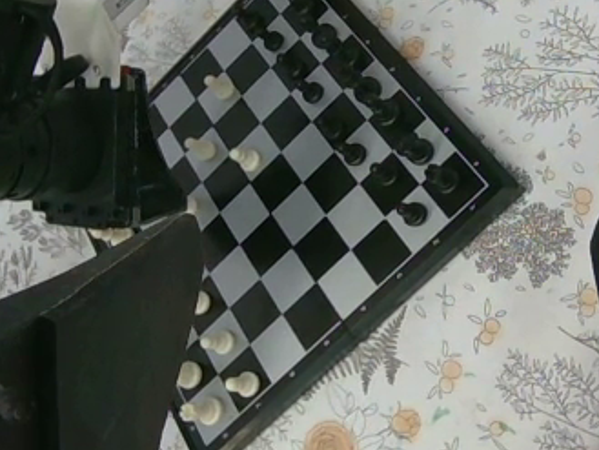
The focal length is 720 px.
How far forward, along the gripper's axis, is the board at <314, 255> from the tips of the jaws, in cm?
about 17.0 cm

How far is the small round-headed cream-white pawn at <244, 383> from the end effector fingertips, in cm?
about 36.3 cm

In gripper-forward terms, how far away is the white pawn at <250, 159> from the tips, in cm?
about 24.6 cm

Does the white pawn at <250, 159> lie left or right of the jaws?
left

